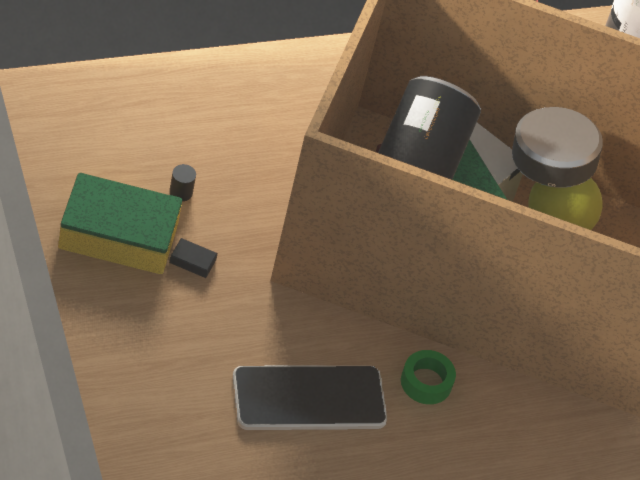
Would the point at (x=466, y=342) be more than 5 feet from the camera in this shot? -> yes
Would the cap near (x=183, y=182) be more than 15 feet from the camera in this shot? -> no
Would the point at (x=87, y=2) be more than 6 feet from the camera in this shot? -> yes
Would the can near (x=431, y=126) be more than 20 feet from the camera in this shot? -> no
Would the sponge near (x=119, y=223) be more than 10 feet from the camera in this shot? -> no
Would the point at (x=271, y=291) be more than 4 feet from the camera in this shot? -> yes
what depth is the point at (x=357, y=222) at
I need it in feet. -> 6.8
